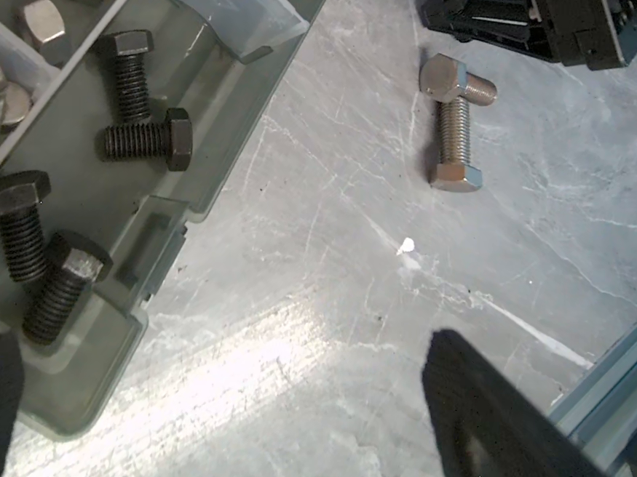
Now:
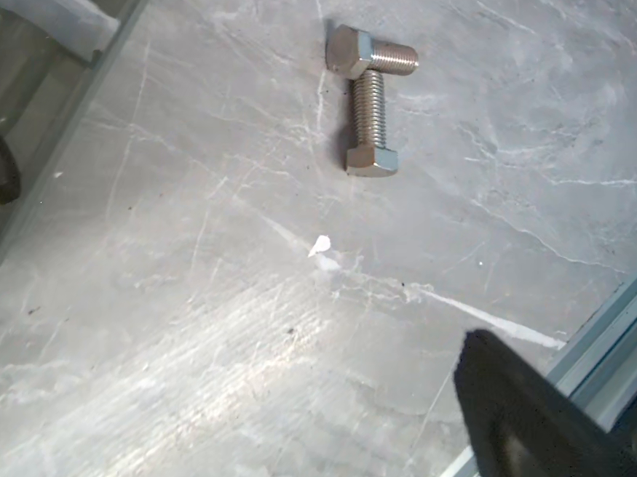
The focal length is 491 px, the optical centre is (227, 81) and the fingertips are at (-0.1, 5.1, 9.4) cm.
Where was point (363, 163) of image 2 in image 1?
[452, 178]
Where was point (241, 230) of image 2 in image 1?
[345, 223]
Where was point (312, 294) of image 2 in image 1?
[398, 289]
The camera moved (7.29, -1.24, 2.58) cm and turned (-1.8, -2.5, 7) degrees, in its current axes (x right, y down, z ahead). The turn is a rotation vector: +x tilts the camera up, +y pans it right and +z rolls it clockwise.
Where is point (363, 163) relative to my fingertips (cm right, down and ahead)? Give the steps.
In image 1: (452, 178)
Lens distortion: small
Without the rotation = (452, 178) rotated by (1.8, 2.5, -7) degrees = (487, 134)
Disparity in x = 487 - 363 = 124 px
Pixels from centre = 487 - 227 = 260 px
Depth = (focal length * move right - pixels from centre * move ahead) / disparity = (491 * 7.29 - 260 * 2.58) / 124 = (3579.39 - 670.8) / 124 = 2908.59 / 124 = 23.5 cm
Right of the camera: about 6.5 cm
Down from the camera: about 3.7 cm
Offset = (right, down, depth) - fingertips = (6.5, 3.7, 23.5) - (-0.1, 5.1, 9.4) = (6.6, -1.4, 14.1) cm
Between the fingers? no
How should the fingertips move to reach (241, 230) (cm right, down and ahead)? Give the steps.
In image 1: (345, 223)
Lens distortion: small
Without the rotation = (345, 223) rotated by (1.8, 2.5, -7) degrees = (382, 191)
Disparity in x = 382 - 241 = 141 px
Pixels from centre = 382 - 227 = 155 px
Depth = (focal length * move right - pixels from centre * move ahead) / disparity = (491 * 7.29 - 155 * 2.58) / 141 = (3579.39 - 399.9) / 141 = 3179.49 / 141 = 22.5 cm
Right of the camera: about 0.7 cm
Down from the camera: about 6.4 cm
Offset = (right, down, depth) - fingertips = (0.7, 6.4, 22.5) - (-0.1, 5.1, 9.4) = (0.8, 1.3, 13.1) cm
Between the fingers? no
